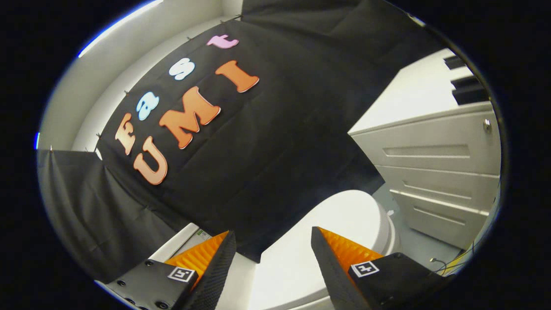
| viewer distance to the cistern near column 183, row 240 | 42.1 cm |
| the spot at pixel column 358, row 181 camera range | 113.5 cm |
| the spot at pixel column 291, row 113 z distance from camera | 103.6 cm |
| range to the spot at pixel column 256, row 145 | 102.0 cm |
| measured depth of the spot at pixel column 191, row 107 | 95.9 cm |
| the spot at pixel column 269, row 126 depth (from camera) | 102.2 cm |
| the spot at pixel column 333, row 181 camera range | 110.5 cm |
